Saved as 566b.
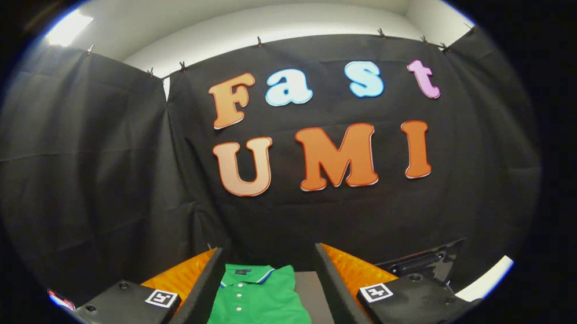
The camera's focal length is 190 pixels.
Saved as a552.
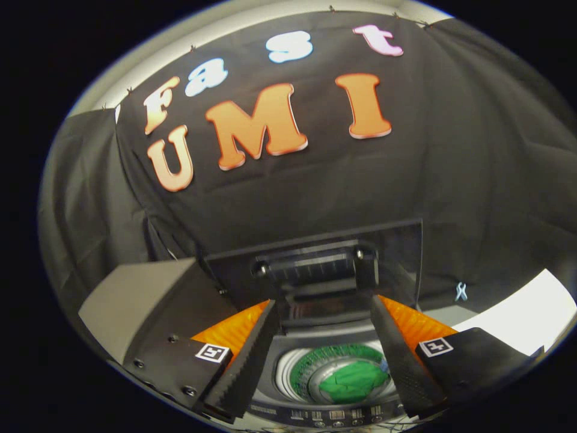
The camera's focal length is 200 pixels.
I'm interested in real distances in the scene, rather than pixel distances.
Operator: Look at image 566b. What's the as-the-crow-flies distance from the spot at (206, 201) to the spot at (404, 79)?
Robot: 57.7 inches
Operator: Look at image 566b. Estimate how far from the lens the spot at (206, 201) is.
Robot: 41.7 inches
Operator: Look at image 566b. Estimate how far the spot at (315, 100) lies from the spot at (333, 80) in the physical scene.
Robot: 7.1 inches
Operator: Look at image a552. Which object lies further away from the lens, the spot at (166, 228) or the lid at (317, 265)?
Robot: the spot at (166, 228)
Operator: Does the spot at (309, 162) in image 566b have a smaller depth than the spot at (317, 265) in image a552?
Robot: no
